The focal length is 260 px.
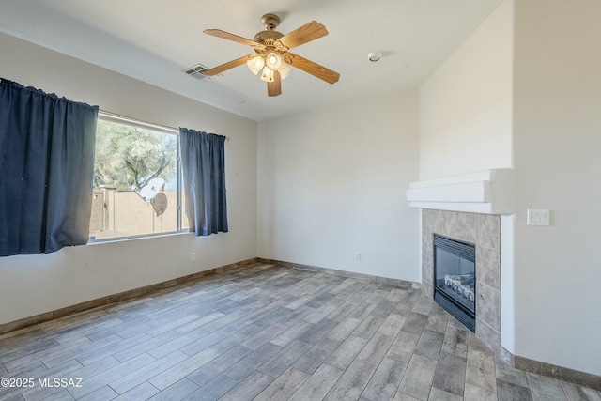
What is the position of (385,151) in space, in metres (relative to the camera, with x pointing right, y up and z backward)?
(1.33, 0.76, -4.02)

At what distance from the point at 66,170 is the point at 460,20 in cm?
422

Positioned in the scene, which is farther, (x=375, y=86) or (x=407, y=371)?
(x=375, y=86)

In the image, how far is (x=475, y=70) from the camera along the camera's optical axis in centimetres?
250

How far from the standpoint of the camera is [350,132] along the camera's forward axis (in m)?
4.32

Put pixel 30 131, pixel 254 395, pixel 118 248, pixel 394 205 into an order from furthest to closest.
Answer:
pixel 394 205, pixel 118 248, pixel 30 131, pixel 254 395

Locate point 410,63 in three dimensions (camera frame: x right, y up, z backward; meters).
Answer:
(1.31, 1.63, -3.06)

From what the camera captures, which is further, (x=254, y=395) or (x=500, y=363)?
(x=500, y=363)

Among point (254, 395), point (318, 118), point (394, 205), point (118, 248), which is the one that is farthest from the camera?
point (318, 118)

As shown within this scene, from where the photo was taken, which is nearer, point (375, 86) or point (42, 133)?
point (42, 133)

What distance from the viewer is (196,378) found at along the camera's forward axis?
1.90 metres

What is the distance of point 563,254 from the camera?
190cm

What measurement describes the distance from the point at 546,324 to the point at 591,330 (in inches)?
9.7

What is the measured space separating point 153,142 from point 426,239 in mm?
4133

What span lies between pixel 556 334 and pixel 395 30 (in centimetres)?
286

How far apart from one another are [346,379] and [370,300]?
1.60 m

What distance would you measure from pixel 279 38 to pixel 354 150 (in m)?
2.53

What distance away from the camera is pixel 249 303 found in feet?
10.7

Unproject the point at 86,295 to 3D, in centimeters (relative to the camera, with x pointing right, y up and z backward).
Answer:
(-250, -111, -302)

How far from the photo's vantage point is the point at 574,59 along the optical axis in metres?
1.89

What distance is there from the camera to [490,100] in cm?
228

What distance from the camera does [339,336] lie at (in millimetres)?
2486

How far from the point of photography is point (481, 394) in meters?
1.73
